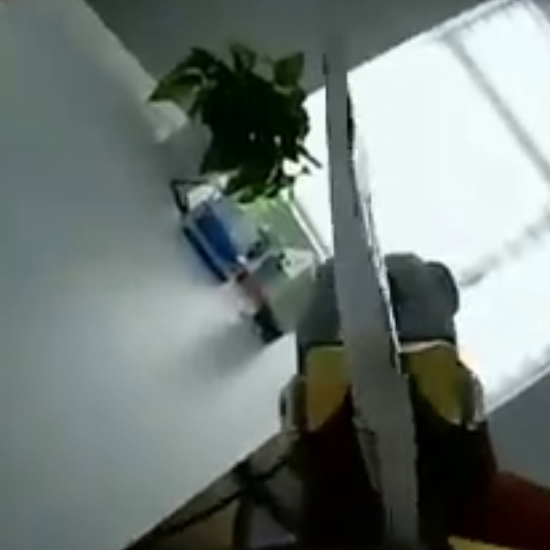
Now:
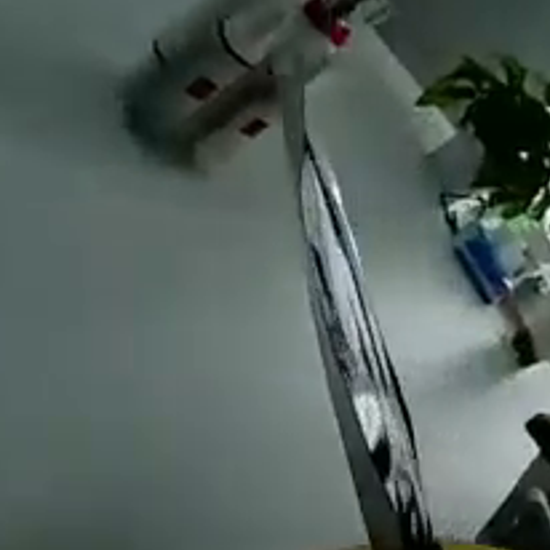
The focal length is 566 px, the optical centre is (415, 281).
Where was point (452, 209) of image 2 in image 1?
[186, 196]
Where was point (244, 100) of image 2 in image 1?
out of view
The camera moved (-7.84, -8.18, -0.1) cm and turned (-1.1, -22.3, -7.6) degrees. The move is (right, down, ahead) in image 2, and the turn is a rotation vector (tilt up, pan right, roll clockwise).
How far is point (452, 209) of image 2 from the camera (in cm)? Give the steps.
Same point in image 1: (186, 196)
Lens distortion: too large to triangulate
Depth by eye ≈ 117.0 cm
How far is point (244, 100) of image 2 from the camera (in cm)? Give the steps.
Same point in image 1: out of view, so can't triangulate
Depth by eye ≈ 32.6 cm
